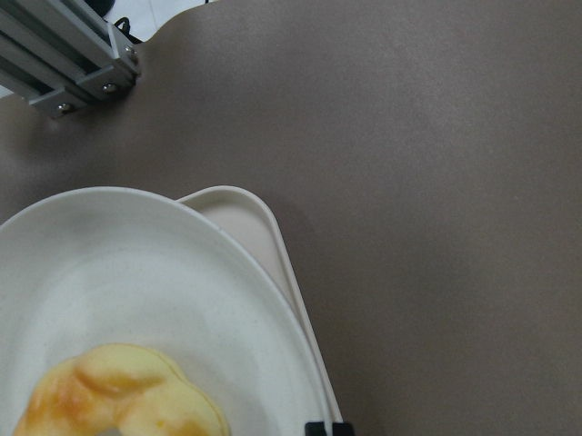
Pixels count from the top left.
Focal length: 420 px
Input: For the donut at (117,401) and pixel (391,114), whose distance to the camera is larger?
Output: pixel (391,114)
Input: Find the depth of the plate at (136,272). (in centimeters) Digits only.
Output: 20.0
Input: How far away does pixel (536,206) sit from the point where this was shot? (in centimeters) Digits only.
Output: 21.3
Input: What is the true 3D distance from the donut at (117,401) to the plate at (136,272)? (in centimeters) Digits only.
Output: 5.8
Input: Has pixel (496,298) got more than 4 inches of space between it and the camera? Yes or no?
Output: Yes
